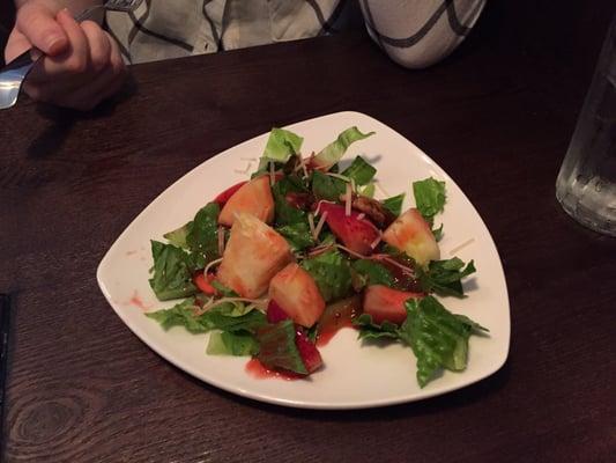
line length the shredded cheese at pixel (232, 301) to the white triangular plate at pixel (343, 352) = 7.6cm
the salad at pixel (314, 264) span across = 19.8cm
est. length of the sliced strawberry at pixel (350, 228) = 4.3cm
line length the salad at pixel (314, 264) to the sliced strawberry at pixel (350, 228) = 4.4cm
